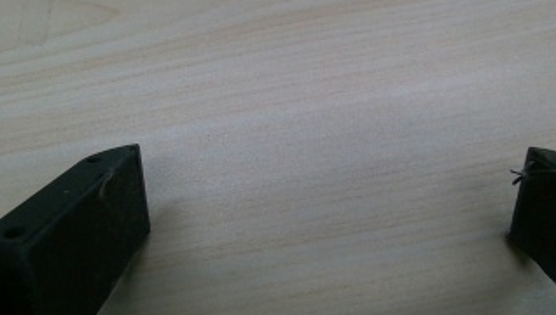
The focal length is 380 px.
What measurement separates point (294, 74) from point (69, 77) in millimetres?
77

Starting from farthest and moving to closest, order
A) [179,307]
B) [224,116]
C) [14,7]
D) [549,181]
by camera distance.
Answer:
1. [14,7]
2. [224,116]
3. [179,307]
4. [549,181]

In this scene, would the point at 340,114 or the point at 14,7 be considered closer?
the point at 340,114

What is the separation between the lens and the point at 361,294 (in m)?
0.099

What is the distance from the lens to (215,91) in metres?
0.126

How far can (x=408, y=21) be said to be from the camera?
132 mm

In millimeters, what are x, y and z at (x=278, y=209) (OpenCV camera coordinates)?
(0, 15, 109)

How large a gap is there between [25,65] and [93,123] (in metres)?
0.037

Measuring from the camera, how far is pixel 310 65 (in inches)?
5.02

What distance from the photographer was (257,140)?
0.118 meters

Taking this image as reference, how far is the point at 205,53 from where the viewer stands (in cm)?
13.0

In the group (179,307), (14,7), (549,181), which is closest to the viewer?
(549,181)

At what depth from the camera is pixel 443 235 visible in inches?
4.01

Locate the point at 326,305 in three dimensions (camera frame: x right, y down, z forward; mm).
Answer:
(13, 38, 99)

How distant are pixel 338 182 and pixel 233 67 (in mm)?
54

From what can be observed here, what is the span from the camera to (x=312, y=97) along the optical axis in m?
0.123

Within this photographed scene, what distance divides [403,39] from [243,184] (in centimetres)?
7.4

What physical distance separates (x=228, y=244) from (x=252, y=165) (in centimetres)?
2.4

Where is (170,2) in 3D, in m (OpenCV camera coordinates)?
(-0.040, -0.058, 0.141)

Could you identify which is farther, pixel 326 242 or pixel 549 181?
pixel 326 242

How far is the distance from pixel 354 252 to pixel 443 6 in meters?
0.096

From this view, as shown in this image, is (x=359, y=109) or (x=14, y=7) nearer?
(x=359, y=109)

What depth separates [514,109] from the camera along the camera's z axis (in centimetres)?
11.6
